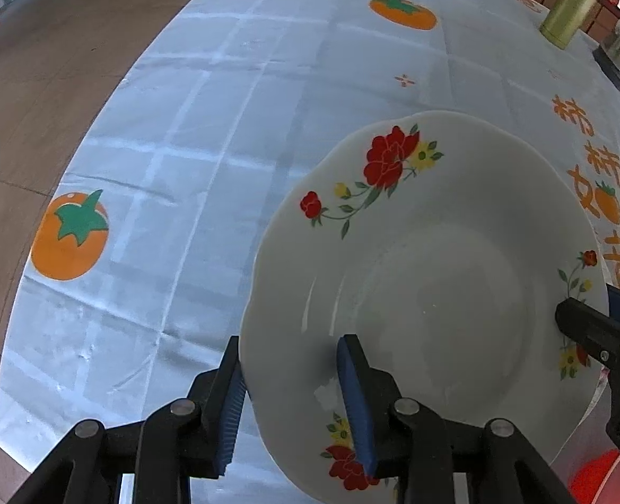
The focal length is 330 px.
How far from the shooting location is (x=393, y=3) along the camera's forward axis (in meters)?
0.335

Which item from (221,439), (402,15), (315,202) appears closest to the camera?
(221,439)

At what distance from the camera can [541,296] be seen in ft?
0.440

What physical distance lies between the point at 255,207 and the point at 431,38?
30.3cm

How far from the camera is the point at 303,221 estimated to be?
0.112 m

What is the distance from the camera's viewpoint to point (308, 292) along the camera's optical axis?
0.117 meters

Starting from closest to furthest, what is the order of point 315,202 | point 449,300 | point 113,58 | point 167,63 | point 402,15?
point 315,202 < point 449,300 < point 167,63 < point 402,15 < point 113,58

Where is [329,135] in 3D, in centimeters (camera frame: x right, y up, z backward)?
(1.6, 9.3, -25.0)

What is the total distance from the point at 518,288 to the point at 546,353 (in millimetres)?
38

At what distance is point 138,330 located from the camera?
7.69 inches

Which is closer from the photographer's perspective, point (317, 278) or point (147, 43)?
point (317, 278)

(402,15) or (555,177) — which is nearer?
(555,177)

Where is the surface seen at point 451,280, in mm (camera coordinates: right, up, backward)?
(64, -13, -138)

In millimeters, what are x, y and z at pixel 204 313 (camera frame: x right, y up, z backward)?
(-68, -40, -202)

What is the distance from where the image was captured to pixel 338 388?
0.396 ft

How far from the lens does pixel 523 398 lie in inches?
5.02

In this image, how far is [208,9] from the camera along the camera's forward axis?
1.038 ft

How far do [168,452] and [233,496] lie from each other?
15.7 cm

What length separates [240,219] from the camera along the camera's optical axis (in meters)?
0.223

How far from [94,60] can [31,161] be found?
0.759 meters

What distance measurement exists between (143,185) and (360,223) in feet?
0.615

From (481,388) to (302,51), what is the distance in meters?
0.322

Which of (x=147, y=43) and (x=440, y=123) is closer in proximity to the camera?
(x=440, y=123)
